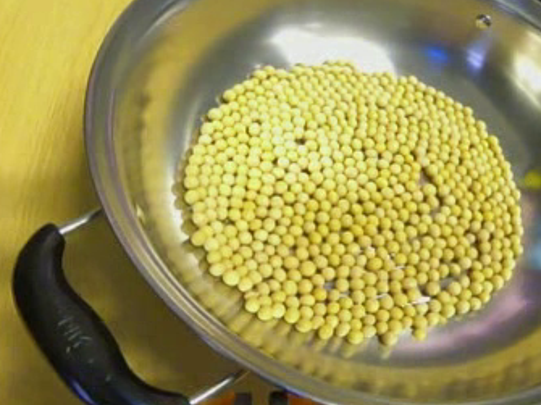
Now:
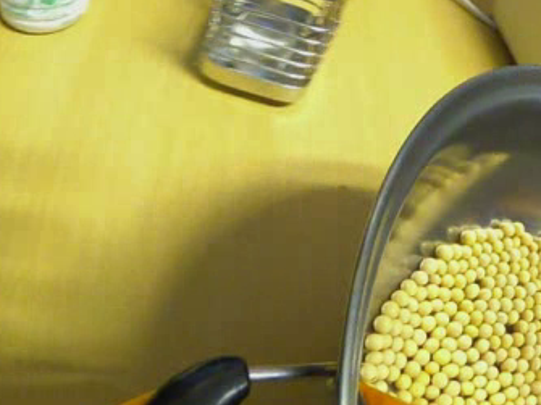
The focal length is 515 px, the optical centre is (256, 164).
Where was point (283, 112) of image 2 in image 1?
out of view
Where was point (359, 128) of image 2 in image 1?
out of view
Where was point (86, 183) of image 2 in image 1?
[30, 45]
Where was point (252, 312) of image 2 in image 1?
hidden
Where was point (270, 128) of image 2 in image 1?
out of view
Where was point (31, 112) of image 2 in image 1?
out of view
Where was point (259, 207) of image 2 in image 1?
hidden
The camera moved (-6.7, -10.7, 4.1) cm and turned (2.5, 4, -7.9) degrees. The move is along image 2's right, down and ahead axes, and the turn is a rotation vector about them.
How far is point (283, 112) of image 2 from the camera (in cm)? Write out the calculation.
Same point in image 1: out of view, so can't triangulate
Depth by eye ≈ 33.4 cm
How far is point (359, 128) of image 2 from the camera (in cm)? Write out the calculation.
Same point in image 1: out of view, so can't triangulate
Depth by eye ≈ 34.6 cm
